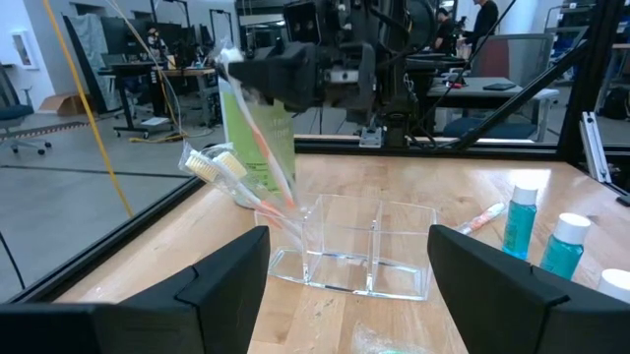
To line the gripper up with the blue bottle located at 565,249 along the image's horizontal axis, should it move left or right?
Right

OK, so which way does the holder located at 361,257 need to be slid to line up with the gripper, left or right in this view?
Left

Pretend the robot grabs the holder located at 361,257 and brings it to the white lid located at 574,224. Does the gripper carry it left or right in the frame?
Right

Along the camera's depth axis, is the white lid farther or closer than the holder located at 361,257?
Closer

